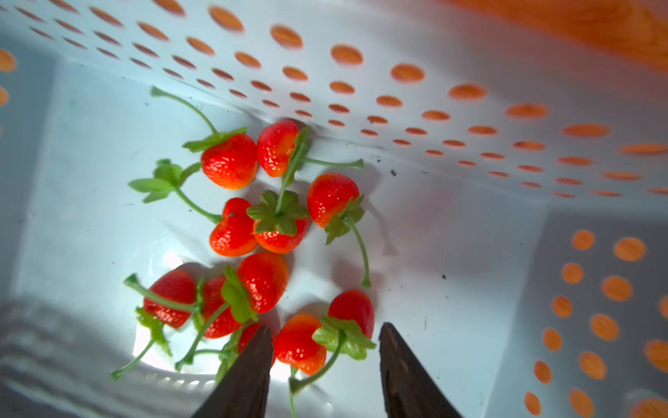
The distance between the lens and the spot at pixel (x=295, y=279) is 5 inches.
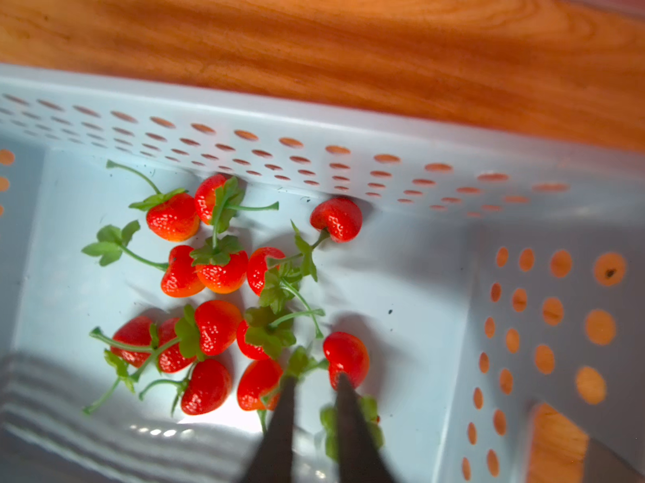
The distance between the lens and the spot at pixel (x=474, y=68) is 6 inches.
